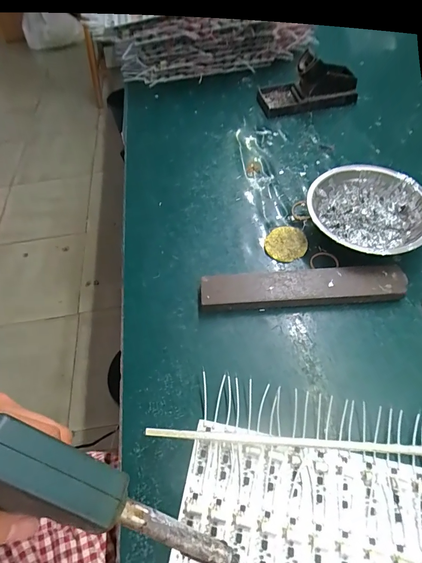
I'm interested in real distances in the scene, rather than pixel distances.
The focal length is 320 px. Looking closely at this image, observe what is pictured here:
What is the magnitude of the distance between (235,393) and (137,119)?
0.491m

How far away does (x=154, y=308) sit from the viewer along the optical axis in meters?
0.338

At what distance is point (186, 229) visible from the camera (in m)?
0.394

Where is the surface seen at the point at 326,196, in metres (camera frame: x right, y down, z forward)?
(0.134, -0.099, 0.375)

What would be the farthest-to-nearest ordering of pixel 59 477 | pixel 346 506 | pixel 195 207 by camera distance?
pixel 195 207
pixel 346 506
pixel 59 477

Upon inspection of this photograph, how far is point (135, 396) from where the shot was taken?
28.7cm

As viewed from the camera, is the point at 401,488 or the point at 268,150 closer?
the point at 401,488

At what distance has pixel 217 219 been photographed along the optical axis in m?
0.396

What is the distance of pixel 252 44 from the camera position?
0.533 meters

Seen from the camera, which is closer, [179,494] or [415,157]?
[179,494]

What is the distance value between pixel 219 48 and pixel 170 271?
0.394 meters

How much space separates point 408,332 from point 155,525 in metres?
0.265

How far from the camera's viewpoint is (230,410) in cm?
26.9

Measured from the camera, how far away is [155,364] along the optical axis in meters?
0.302

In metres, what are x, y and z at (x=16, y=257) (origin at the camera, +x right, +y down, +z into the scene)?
(-0.881, -0.108, 1.459)

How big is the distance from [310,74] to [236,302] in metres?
0.370

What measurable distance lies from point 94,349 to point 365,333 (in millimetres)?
1146

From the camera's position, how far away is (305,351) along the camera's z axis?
29.9cm

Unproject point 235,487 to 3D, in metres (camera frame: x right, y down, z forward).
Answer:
(0.019, 0.155, 0.244)

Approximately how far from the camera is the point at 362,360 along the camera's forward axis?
29.0 cm

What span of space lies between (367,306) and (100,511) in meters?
0.279

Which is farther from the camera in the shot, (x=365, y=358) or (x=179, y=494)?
(x=365, y=358)

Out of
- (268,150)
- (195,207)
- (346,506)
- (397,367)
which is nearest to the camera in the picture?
(346,506)
